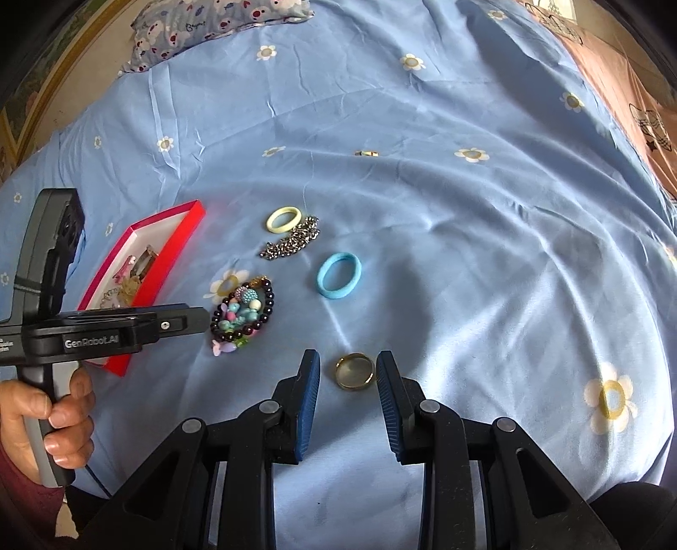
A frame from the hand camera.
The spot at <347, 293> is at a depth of 7.2 in.
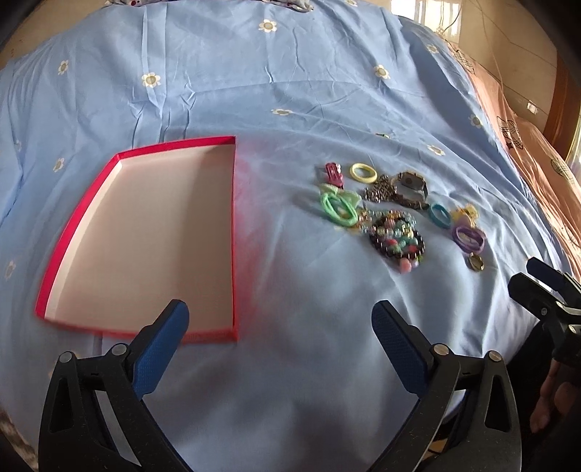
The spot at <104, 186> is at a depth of 10.0 in.
